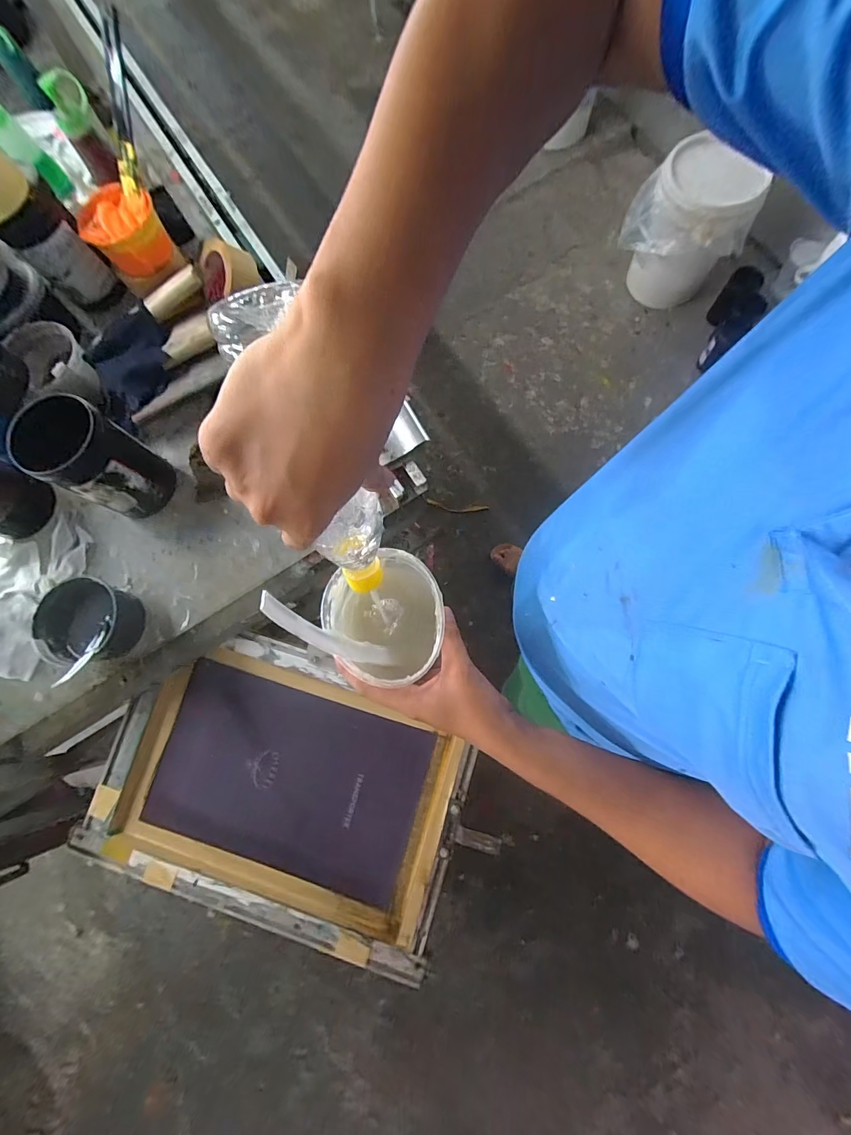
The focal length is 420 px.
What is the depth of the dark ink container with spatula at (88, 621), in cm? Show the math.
Edges: (32, 621), (146, 621)
Real span ≈ 15.4 cm
Span in the image = 146 - 32 = 114 px
Distance from the camera = focal length · real span / span in the image = 420 · 15.4 / 114 = 56.7 cm
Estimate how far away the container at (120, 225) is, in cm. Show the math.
Edges: (91, 196), (170, 262)
Real span ≈ 16.2 cm
Span in the image = √((170 - 91)² + (262 - 196)²) = 103 px
Distance from the camera = focal length · real span / span in the image = 420 · 16.2 / 103 = 66.1 cm
